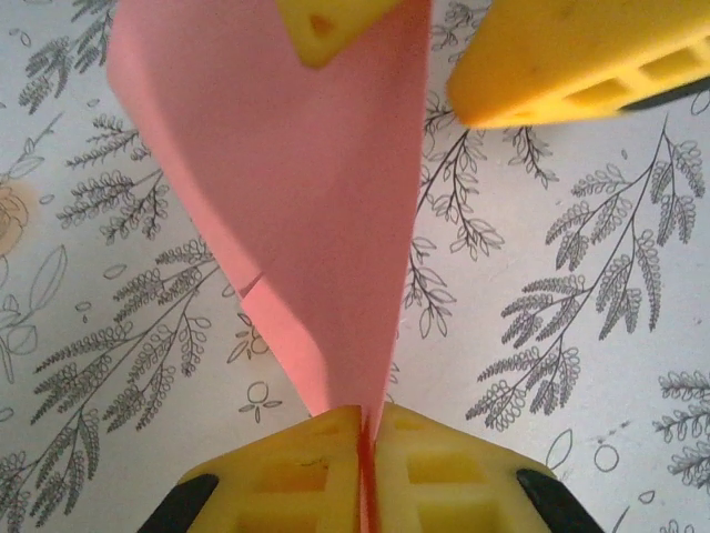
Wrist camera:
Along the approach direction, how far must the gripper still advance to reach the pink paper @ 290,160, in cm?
6.7 cm.

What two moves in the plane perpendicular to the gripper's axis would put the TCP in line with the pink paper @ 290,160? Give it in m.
It's 0.024 m to the left and 0.043 m up.

